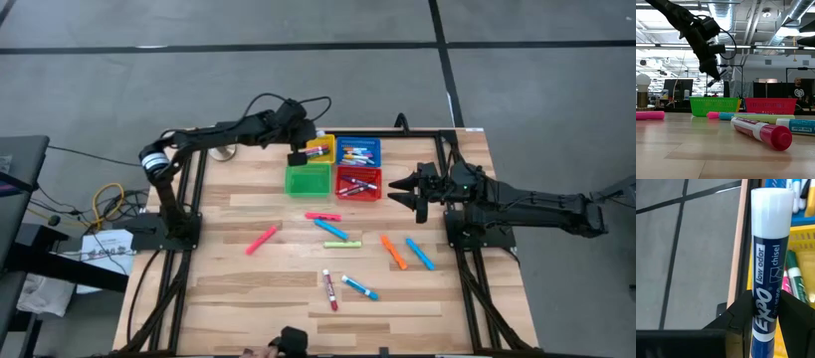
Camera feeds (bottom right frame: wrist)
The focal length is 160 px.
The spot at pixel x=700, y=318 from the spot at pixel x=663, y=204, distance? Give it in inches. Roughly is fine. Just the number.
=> 62
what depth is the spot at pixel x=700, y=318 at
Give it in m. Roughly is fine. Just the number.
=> 1.43
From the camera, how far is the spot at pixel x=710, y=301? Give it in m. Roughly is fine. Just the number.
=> 1.40
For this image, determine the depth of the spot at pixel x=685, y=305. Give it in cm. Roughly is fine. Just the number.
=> 157
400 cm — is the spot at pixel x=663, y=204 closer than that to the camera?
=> yes
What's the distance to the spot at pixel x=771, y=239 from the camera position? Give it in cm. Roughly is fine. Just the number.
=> 7
